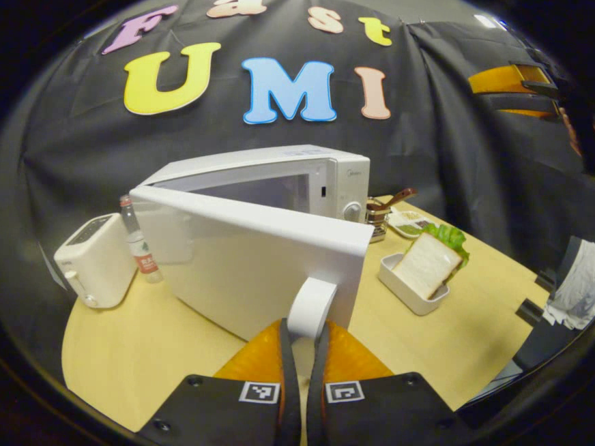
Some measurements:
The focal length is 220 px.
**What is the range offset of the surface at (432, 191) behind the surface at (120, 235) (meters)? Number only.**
0.595

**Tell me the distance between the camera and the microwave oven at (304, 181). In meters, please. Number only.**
0.449

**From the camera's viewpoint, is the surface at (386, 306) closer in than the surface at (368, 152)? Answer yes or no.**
yes

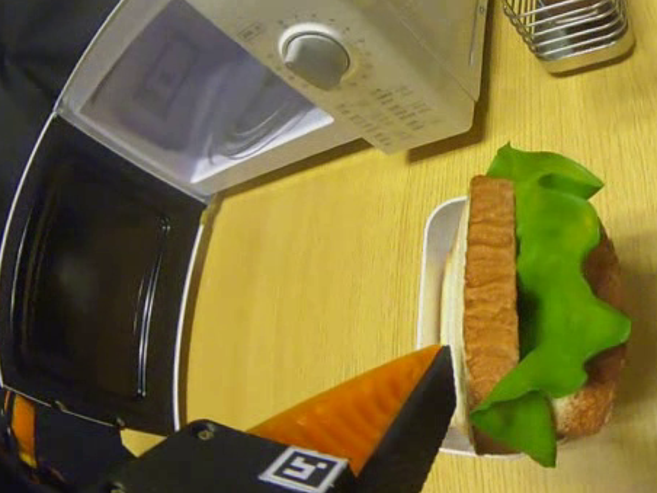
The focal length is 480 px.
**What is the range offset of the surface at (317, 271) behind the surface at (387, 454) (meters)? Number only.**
0.305

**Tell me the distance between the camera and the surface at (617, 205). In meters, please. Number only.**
0.221

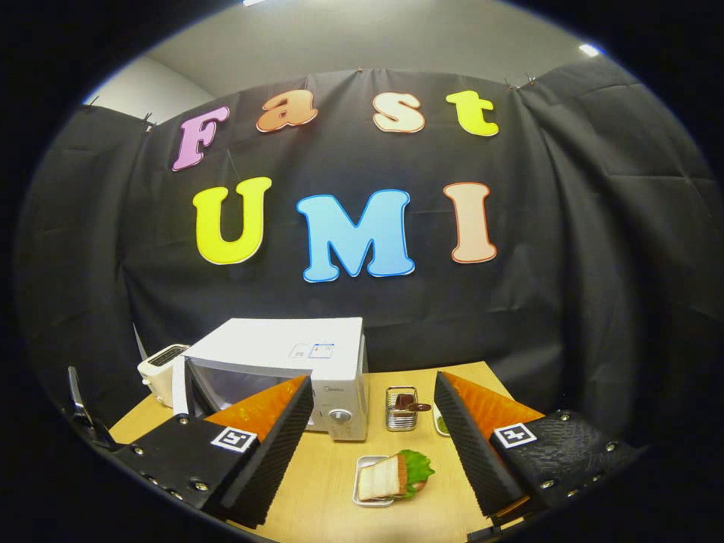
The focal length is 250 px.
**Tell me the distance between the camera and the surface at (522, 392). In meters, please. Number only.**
0.686

